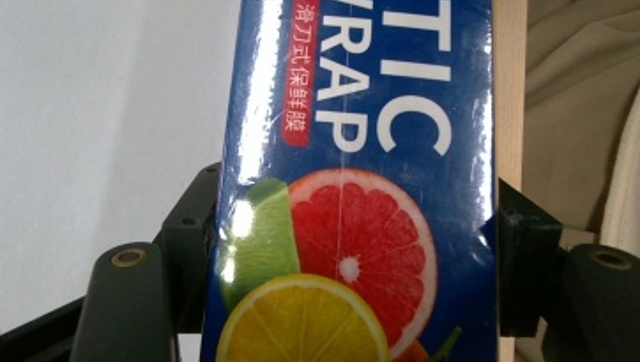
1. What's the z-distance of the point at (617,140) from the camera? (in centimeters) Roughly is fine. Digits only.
20
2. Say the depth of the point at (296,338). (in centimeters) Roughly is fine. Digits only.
7
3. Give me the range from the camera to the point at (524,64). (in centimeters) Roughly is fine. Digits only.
21
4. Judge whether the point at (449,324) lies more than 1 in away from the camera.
yes
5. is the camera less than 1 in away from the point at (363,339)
no
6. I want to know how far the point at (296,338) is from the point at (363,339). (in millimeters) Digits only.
12
